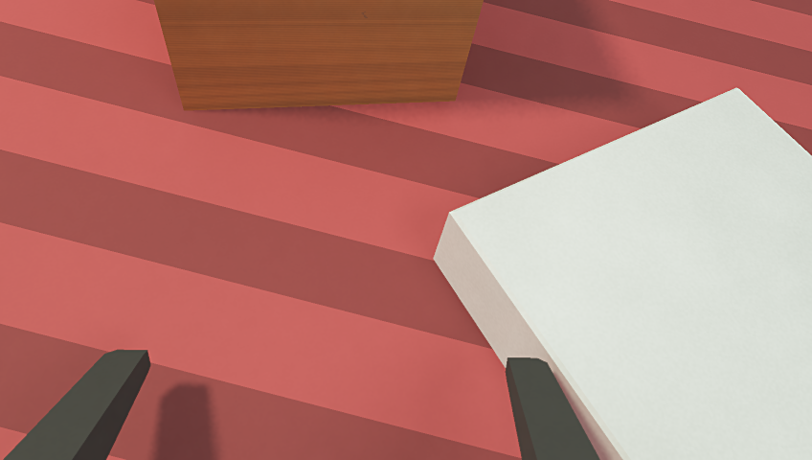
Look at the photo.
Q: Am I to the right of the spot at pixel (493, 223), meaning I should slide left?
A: no
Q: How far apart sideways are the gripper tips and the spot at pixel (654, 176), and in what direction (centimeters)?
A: 7.0 cm right
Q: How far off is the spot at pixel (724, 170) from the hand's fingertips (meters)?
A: 0.100 m
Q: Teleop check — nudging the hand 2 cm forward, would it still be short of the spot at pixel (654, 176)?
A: yes
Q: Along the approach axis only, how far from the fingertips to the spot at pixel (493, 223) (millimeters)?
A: 24 mm
